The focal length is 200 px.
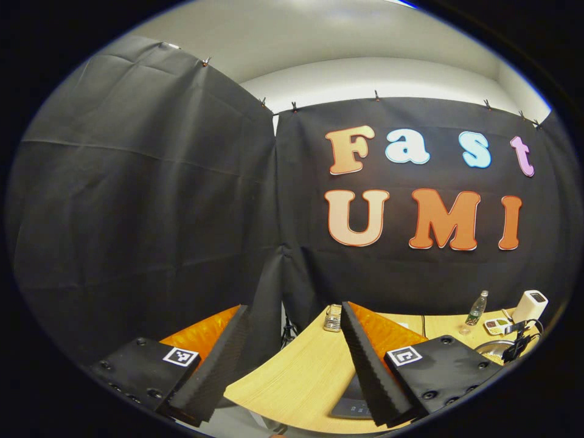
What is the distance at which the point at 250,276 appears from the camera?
2.855 ft

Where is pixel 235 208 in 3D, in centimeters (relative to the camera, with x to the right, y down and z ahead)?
(-23.9, -5.1, 80.0)

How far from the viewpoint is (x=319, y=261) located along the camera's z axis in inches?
39.60

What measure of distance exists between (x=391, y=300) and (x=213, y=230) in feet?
2.891

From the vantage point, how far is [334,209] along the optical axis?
3.144 feet

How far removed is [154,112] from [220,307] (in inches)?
33.51

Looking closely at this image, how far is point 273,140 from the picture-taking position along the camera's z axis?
108.4 cm

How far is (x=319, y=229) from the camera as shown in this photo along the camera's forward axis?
101.2 centimetres

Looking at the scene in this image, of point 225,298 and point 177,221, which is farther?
point 225,298

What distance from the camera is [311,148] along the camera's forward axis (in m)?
1.034

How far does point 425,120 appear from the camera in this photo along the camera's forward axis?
27.50 inches

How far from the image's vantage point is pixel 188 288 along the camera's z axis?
0.553 m

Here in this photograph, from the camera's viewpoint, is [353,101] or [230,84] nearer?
[230,84]

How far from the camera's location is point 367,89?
34.81 inches

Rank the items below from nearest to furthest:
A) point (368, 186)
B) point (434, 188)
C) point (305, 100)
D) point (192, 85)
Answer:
point (192, 85) → point (434, 188) → point (368, 186) → point (305, 100)

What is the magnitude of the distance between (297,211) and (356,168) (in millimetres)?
410

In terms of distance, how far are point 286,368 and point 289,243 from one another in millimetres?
762

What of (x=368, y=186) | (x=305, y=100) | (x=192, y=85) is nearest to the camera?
(x=192, y=85)

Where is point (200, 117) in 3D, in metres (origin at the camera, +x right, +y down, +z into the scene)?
(-0.349, -0.442, 0.589)

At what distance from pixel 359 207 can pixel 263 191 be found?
49.1 centimetres

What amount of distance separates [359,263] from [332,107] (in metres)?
0.995

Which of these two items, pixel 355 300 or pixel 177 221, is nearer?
pixel 177 221

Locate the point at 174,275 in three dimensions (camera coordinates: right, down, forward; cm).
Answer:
(-37.3, 20.4, 51.2)
